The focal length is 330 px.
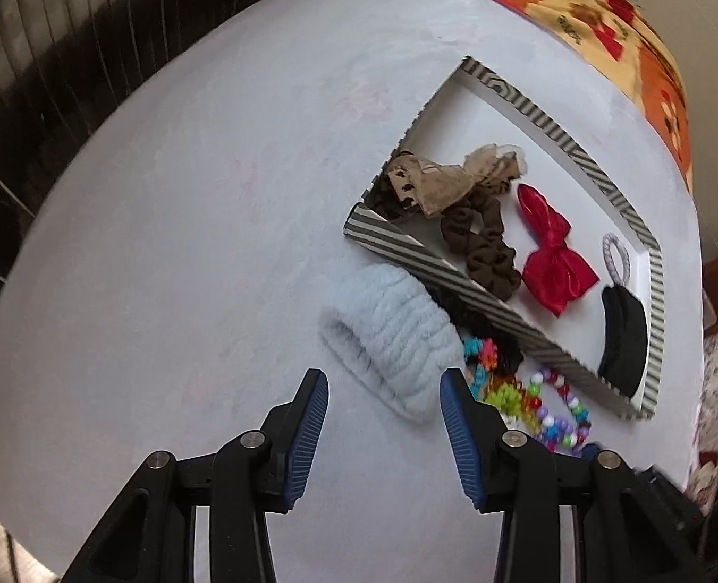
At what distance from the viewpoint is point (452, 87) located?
0.263 m

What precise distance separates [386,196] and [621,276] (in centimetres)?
29.5

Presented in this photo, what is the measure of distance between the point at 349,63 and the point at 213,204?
17.5cm

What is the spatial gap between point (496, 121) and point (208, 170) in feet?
0.857

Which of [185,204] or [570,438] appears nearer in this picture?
[185,204]

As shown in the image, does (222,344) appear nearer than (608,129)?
Yes

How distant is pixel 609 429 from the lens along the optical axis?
8.89 inches

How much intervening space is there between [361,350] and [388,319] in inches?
1.07

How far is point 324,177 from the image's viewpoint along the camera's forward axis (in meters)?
0.201

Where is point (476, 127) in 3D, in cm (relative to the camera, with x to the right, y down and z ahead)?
(10.4, -15.0, 25.7)

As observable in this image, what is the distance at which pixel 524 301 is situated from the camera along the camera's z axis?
0.729 ft

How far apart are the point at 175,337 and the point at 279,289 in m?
0.064

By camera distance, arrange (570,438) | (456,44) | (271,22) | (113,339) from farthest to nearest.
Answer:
(456,44) → (271,22) → (570,438) → (113,339)

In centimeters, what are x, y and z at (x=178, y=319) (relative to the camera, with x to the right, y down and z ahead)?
(-9.7, 1.5, 15.5)

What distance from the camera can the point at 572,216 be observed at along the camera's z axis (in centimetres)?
27.2

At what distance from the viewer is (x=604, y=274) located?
269 millimetres

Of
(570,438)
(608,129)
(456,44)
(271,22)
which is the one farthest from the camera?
(608,129)

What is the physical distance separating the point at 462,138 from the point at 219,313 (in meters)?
0.231

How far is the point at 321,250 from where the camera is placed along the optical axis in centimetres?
18.8

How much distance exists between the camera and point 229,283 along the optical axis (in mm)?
168

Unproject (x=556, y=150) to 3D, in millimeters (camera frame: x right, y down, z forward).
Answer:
(206, -151, 276)

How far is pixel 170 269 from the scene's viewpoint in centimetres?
15.9
